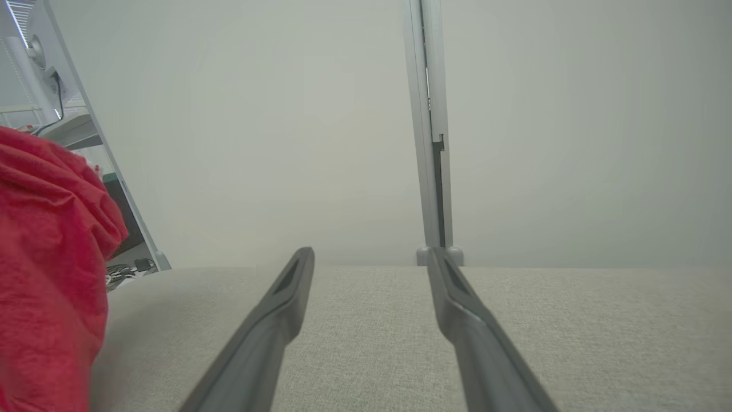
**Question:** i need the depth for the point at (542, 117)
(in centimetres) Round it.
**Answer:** 52 cm

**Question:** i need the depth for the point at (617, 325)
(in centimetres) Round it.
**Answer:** 23 cm

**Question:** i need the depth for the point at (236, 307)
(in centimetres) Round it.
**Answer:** 35 cm

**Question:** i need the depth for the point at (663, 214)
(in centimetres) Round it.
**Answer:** 52 cm

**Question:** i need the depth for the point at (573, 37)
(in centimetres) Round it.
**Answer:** 46 cm

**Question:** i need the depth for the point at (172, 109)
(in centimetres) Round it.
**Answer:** 75 cm

